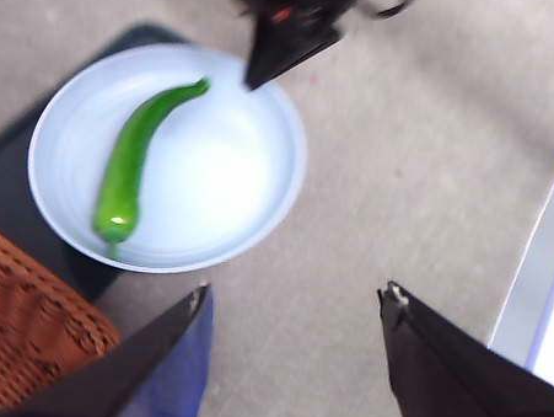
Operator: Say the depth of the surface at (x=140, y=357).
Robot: 9.5 cm
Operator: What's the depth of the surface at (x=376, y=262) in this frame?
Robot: 45.8 cm
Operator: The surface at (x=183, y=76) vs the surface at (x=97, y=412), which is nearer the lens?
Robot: the surface at (x=97, y=412)
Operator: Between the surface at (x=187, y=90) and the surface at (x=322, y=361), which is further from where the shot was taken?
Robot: the surface at (x=187, y=90)
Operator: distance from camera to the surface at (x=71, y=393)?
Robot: 8.5 cm
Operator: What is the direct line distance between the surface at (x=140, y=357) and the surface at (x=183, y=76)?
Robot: 44.6 cm
